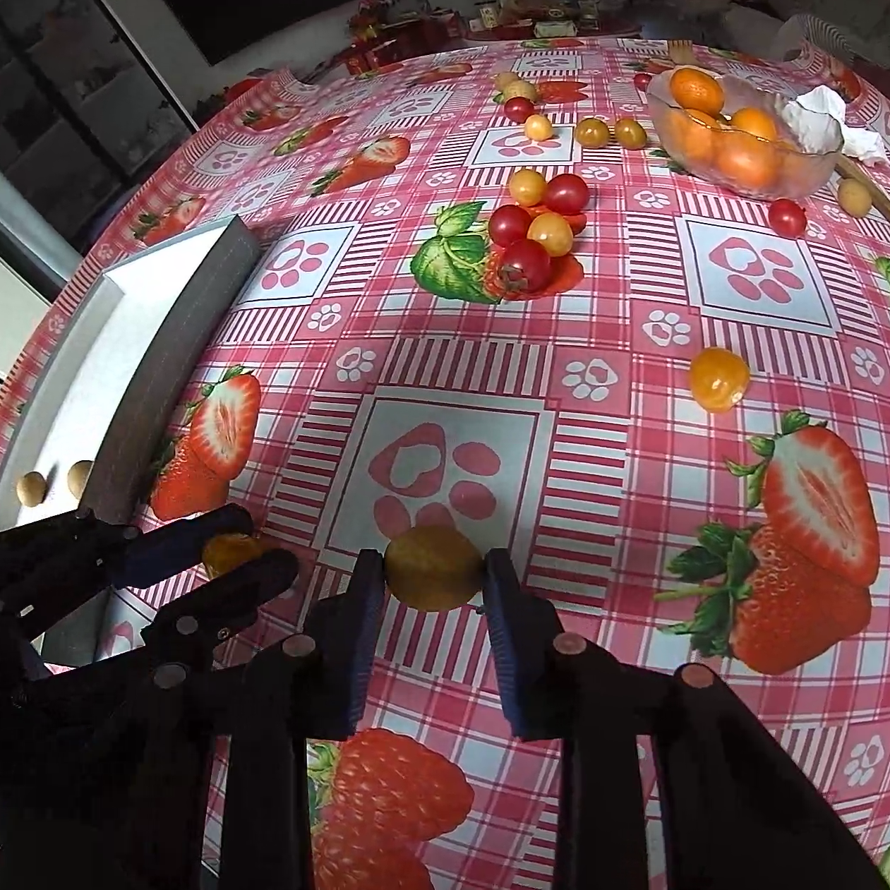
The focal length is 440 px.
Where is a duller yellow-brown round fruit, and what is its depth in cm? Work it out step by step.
Pixel: (433, 567)
Endpoints: (385, 570), (482, 566)
Apparent size = √((482 − 385)² + (570 − 566)²) = 97 px
Real size ≈ 2.6 cm
Distance from the camera = focal length × real size / apparent size = 440 × 2.6 / 97 = 11.8 cm
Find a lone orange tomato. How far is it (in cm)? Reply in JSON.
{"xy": [718, 380], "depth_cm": 11.4}
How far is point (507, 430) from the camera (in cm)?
14.8
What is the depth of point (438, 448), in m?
0.153
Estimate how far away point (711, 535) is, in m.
0.111
